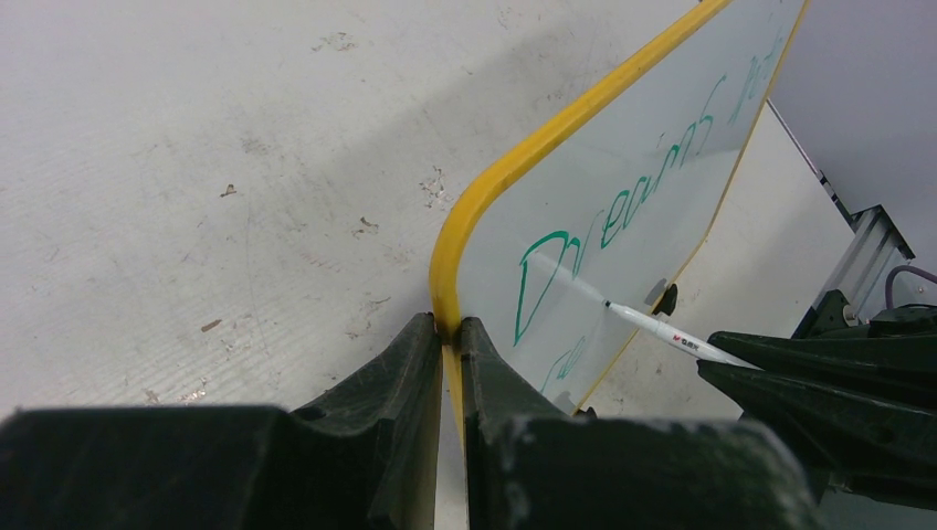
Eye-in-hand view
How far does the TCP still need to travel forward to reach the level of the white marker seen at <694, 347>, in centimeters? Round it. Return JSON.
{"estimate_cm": 6}

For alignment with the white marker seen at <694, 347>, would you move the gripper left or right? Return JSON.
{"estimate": "right"}

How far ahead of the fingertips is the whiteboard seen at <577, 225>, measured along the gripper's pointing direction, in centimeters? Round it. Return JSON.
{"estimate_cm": 5}

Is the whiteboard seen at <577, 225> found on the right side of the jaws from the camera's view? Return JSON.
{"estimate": true}

